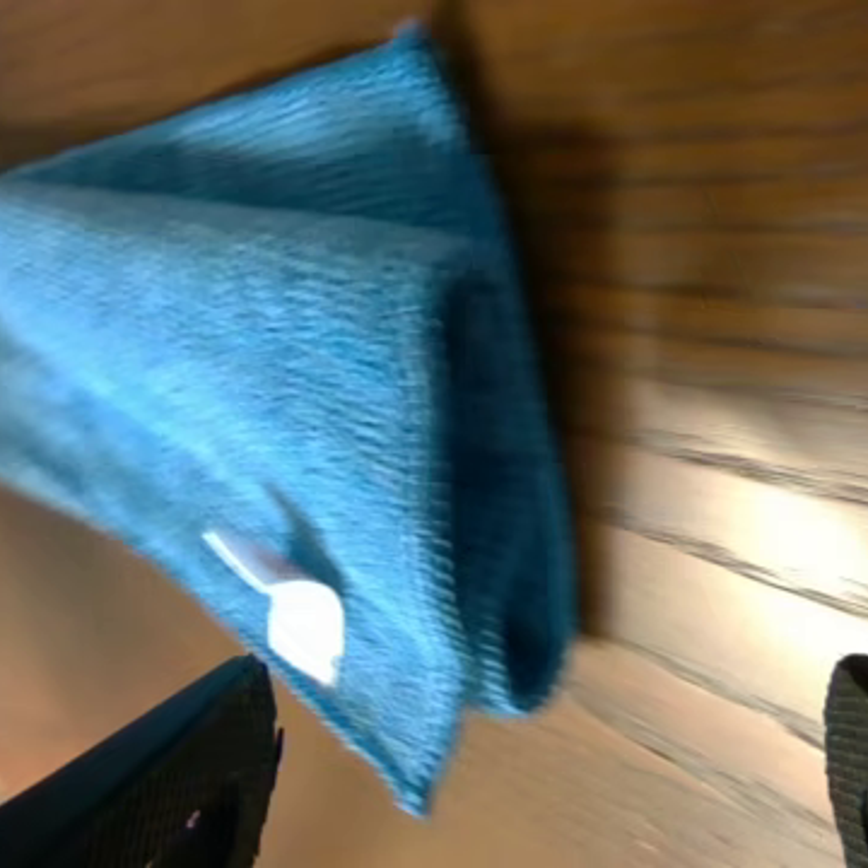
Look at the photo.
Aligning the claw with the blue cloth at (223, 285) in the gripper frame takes 2.0 inches to the left and 1.6 inches up.
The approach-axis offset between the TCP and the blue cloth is 2.0 inches.
